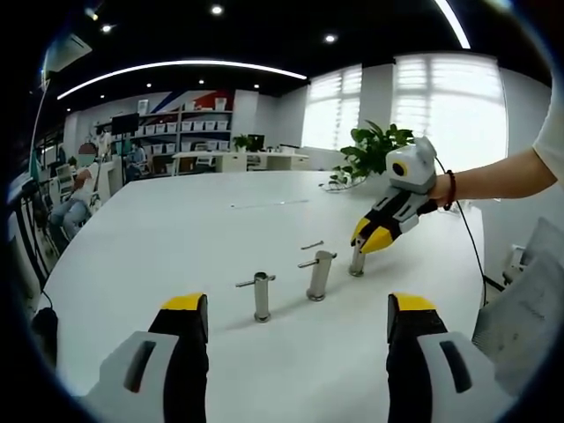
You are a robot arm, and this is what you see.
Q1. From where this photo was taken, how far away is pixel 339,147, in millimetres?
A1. Around 3351 millimetres.

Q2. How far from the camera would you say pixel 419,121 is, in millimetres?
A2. That's 1845 millimetres.

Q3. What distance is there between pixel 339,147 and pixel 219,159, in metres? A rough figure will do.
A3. ~2.22 metres

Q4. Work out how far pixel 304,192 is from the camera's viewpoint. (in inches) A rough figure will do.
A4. Looks like 29 inches.

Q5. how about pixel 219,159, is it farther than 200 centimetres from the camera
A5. Yes.

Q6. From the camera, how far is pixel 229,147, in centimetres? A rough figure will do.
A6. About 478 centimetres from the camera.

